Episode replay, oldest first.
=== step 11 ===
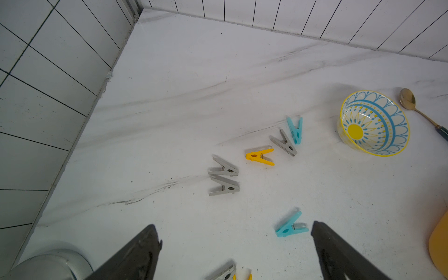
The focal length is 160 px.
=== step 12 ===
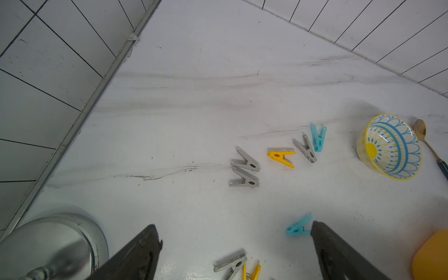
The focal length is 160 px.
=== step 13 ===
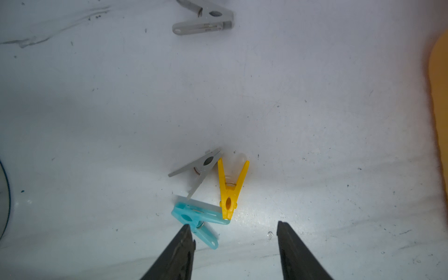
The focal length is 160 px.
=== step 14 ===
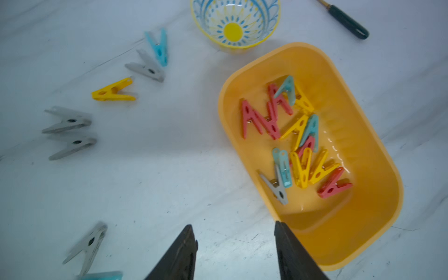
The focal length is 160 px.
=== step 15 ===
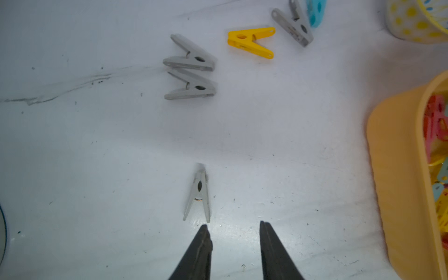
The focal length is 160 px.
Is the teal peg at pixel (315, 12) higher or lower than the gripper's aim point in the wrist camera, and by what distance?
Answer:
Up: 13.1 centimetres.
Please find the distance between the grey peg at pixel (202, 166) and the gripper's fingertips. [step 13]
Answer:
Approximately 6.6 centimetres.
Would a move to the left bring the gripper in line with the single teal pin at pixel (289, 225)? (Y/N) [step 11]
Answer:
N.
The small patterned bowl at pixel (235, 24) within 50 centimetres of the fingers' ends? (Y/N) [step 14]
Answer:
Y.
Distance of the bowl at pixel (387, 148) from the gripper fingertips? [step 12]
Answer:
Approximately 42.2 centimetres.
